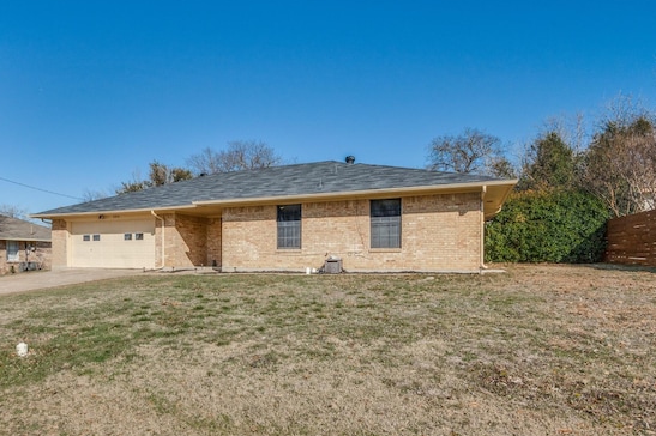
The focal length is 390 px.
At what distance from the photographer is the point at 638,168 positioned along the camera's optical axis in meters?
18.2

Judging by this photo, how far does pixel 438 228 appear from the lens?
1210 centimetres

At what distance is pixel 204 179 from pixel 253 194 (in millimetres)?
6129

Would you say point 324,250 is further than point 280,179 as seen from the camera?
No

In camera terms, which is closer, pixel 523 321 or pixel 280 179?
pixel 523 321

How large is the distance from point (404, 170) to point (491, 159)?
21.2 meters

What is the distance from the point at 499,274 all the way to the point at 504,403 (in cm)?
884

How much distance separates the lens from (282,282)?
427 inches

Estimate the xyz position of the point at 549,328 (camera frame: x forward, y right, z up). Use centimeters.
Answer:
(526, 295, -147)

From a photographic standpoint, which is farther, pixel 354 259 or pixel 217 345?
pixel 354 259

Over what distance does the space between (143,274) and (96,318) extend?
314 inches

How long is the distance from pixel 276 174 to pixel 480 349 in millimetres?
13666

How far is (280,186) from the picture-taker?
14778 mm

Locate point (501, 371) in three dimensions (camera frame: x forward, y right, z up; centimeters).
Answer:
(384, 169, -149)

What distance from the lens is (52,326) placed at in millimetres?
6297

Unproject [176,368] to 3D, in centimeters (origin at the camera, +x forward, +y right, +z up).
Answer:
(430, -165, -164)

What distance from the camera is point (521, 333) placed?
5098 mm

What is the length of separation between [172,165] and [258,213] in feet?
77.4

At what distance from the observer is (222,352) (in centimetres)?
478

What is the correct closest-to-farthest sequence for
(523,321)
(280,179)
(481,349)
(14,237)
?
(481,349) → (523,321) → (280,179) → (14,237)

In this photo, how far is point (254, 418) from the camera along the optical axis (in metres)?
3.14

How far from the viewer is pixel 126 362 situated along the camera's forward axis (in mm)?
4531

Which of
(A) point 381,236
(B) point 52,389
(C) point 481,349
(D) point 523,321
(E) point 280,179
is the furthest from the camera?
(E) point 280,179
